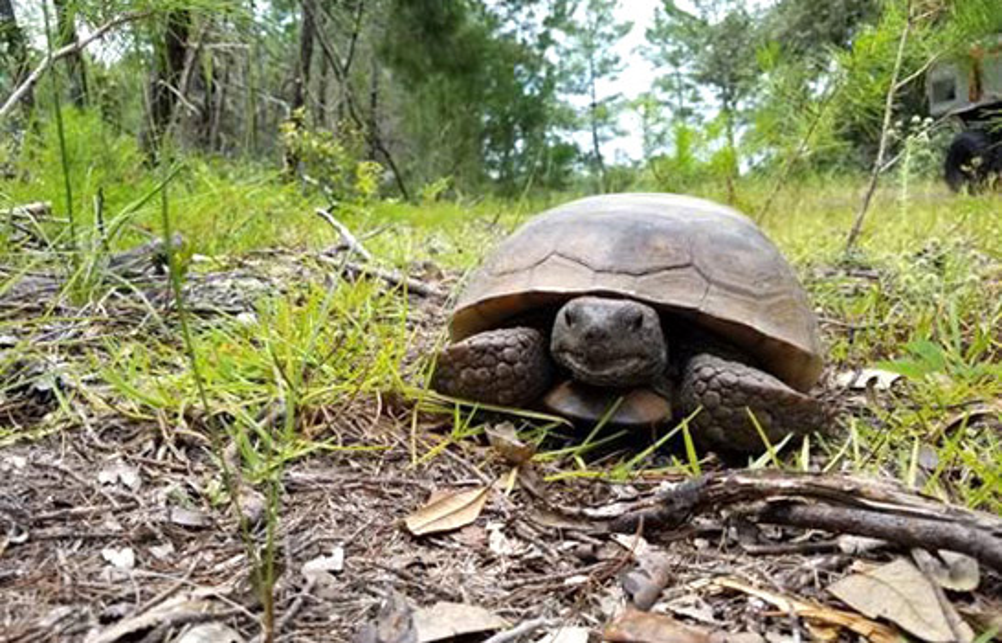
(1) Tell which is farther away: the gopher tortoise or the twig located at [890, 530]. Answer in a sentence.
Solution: I think the gopher tortoise.
